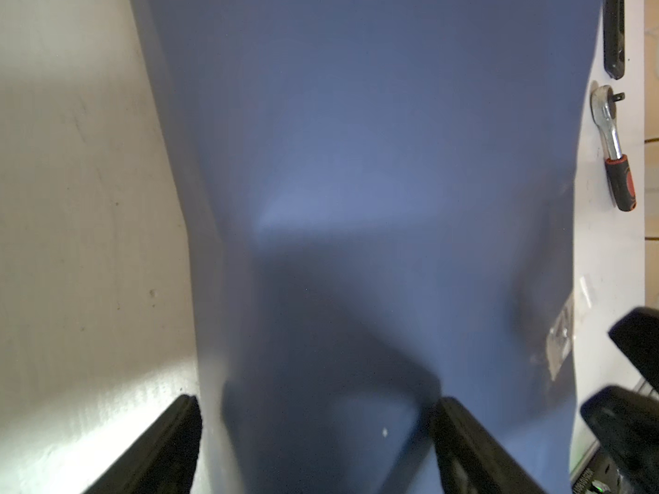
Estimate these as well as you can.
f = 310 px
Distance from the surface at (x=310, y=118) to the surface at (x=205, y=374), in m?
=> approx. 0.10 meters
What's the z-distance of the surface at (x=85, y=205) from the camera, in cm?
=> approx. 10 centimeters
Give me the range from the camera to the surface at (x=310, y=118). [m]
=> approx. 0.07 meters
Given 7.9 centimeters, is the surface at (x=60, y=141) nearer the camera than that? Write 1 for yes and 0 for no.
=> 0
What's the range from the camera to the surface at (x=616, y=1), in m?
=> approx. 0.34 meters
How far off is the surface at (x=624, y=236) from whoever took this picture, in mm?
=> approx. 421 millimeters
